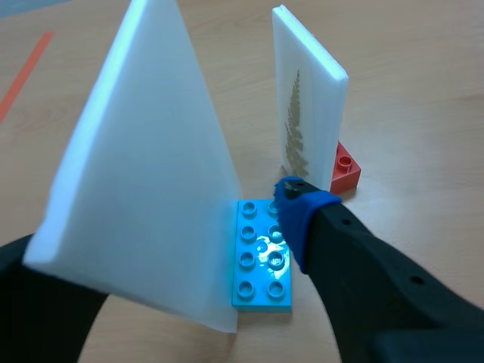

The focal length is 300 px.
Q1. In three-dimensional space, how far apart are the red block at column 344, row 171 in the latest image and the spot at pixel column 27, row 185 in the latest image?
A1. around 27.7 centimeters

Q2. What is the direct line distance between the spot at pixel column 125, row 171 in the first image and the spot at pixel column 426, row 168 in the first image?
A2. around 20.5 centimeters

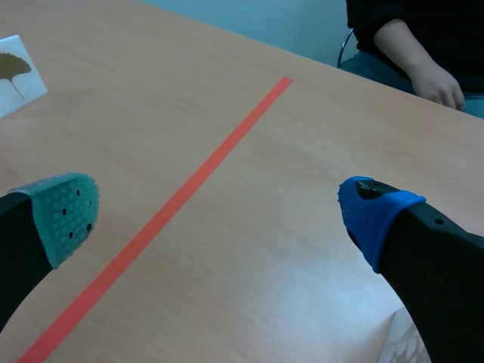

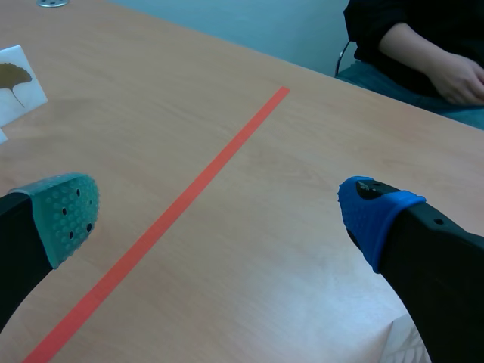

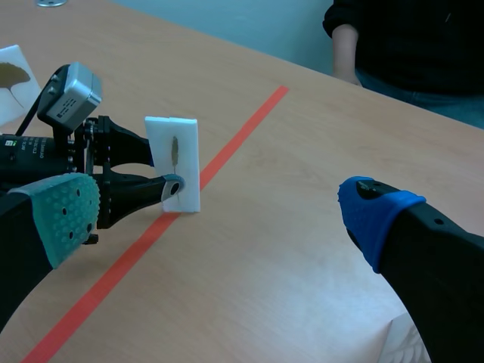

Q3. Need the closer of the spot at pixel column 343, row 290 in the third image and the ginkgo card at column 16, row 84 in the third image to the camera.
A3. the spot at pixel column 343, row 290 in the third image

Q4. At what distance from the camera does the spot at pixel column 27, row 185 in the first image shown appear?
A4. around 27.0 centimeters

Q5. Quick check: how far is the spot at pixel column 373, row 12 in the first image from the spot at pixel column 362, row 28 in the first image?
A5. around 3.1 centimeters

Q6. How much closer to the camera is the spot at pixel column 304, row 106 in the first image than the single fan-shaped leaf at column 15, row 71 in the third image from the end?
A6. 30.9 centimeters

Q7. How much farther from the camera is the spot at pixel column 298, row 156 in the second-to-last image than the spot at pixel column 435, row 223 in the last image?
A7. 38.9 centimeters

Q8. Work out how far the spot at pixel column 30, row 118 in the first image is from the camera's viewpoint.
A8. around 32.7 centimeters

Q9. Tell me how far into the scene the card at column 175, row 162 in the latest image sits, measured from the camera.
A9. around 31.7 centimeters

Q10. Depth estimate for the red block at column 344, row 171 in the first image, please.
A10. around 19.4 centimeters

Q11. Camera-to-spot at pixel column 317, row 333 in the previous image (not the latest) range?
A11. around 30.6 centimeters

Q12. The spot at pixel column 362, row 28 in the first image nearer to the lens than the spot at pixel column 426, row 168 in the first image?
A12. no

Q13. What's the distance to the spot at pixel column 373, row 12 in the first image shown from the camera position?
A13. around 31.5 centimeters

